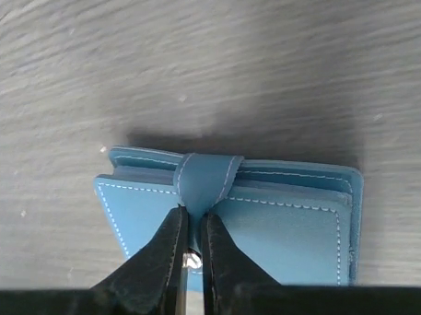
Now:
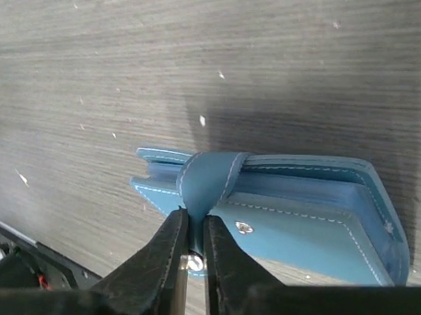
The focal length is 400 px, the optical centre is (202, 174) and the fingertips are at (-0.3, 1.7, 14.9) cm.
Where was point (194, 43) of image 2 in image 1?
[74, 125]
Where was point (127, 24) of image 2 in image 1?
[9, 114]
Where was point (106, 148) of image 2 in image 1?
[19, 227]
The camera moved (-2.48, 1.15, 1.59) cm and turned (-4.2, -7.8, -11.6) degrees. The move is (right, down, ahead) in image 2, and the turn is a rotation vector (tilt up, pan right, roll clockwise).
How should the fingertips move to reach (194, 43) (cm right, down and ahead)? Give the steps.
Match in image 1: (74, 125)
Lens distortion: small
With the camera's turn undone = (74, 125) rotated by (4.2, 7.8, 11.6) degrees = (145, 78)
Shift in x = 145 - 194 = -49 px
Pixels from centre = 145 - 202 = -57 px
Depth = (focal length * move right - pixels from centre * move ahead) / shift = (400 * (-2.48) - (-57) * 1.59) / (-49) = (-992 - (-90.63)) / (-49) = -901.37 / (-49) = 18.4 cm
Right of the camera = (x - centre x) * depth / focal length = (194 - 202) * 18.4 / 400 = -0.4 cm
Down from the camera = (y - centre y) * depth / focal length = (43 - 174) * 18.4 / 400 = -6.0 cm
Offset = (right, down, depth) - fingertips = (-0.4, -6.0, 18.4) - (-0.3, 1.7, 14.9) = (-0.1, -7.7, 3.5) cm
Would the fingertips close on that exact spot? no
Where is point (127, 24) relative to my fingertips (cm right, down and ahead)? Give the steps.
Match in image 1: (9, 114)
Lens distortion: small
With the camera's turn undone = (9, 114) rotated by (4.2, 7.8, 11.6) degrees = (87, 57)
Shift in x = 87 - 127 = -40 px
Pixels from centre = 87 - 202 = -115 px
Depth = (focal length * move right - pixels from centre * move ahead) / shift = (400 * (-2.48) - (-115) * 1.59) / (-40) = (-992 - (-182.85)) / (-40) = -809.15 / (-40) = 20.2 cm
Right of the camera = (x - centre x) * depth / focal length = (127 - 202) * 20.2 / 400 = -3.8 cm
Down from the camera = (y - centre y) * depth / focal length = (24 - 174) * 20.2 / 400 = -7.6 cm
Offset = (right, down, depth) - fingertips = (-3.8, -7.6, 20.2) - (-0.3, 1.7, 14.9) = (-3.5, -9.3, 5.3) cm
Would the fingertips close on that exact spot? no
